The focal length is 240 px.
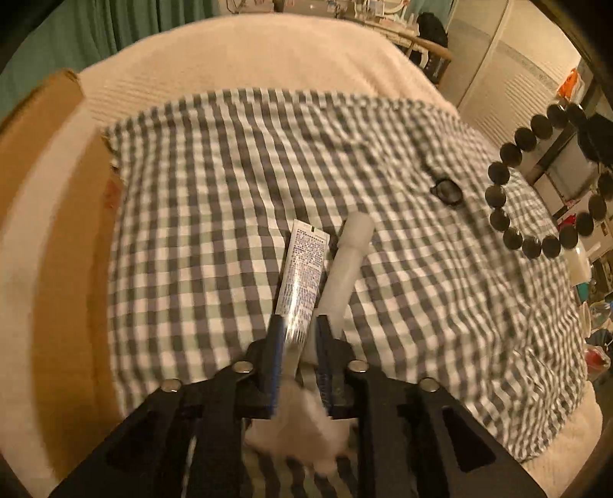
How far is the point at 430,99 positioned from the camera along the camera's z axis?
1.044 feet

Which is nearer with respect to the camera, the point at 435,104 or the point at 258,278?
the point at 258,278

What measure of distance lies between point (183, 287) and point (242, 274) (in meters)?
0.043

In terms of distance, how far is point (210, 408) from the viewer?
5.8 centimetres

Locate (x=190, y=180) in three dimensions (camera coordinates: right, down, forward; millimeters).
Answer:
(-96, -74, 188)

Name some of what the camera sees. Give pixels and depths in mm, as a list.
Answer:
- white capped tube (346,268): 175 mm
- checked cloth (214,214): 179 mm

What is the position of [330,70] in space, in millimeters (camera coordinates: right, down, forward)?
(50, -295, 273)

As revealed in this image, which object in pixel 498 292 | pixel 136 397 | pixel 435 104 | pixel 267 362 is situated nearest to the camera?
pixel 267 362

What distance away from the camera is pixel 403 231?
0.197 meters

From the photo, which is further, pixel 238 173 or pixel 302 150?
pixel 302 150

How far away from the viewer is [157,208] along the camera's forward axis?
17.3 cm

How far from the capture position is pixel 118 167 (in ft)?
0.635

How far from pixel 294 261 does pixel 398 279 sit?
0.271 ft

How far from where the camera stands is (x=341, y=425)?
0.125 meters

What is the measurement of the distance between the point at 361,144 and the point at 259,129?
0.363 ft

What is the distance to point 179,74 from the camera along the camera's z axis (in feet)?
0.710

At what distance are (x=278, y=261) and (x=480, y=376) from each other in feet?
0.656

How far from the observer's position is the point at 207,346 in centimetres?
13.7
